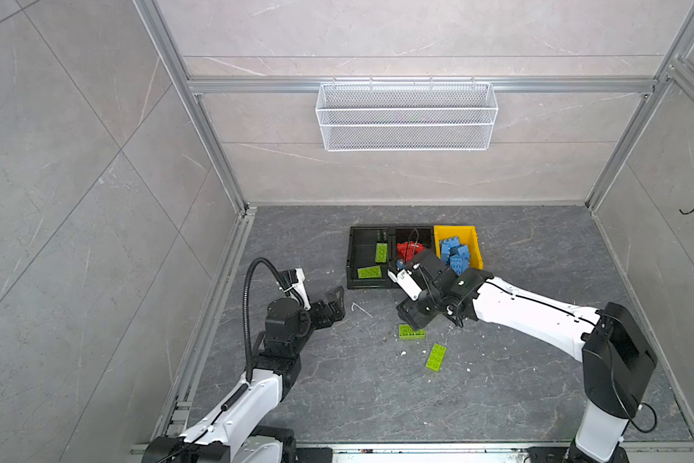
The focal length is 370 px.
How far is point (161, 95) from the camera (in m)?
0.873
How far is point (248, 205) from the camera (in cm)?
126.2
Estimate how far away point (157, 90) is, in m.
0.855
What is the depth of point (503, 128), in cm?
105.2
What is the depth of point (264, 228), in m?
1.172
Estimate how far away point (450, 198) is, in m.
1.253
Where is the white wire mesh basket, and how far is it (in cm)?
(360, 123), 102.5 cm
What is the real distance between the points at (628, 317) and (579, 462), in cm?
33.9
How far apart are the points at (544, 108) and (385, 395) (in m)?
0.849
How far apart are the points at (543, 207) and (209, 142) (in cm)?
105.3
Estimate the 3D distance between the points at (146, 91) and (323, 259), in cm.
58.6
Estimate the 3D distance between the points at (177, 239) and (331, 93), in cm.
53.2
